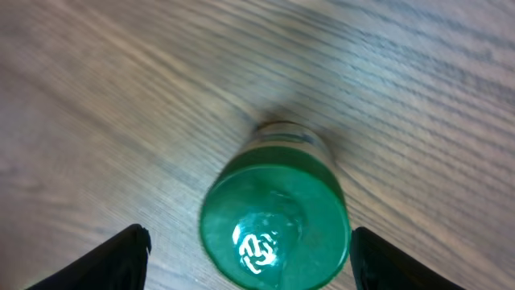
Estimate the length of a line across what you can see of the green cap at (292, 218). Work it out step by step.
Real size ≈ 5.9 cm
Opposite edges: (200, 218), (347, 218)
Size in pixels = 347 - 200 = 147 px
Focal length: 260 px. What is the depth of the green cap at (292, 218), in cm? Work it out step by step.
Distance = focal length · real size / size in pixels = 260 · 5.9 / 147 = 10.4 cm
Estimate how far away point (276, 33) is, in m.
0.167
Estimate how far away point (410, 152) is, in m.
0.172
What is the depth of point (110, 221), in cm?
23.5
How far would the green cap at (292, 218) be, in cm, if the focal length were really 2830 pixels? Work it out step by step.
Distance = focal length · real size / size in pixels = 2830 · 5.9 / 147 = 113.6 cm
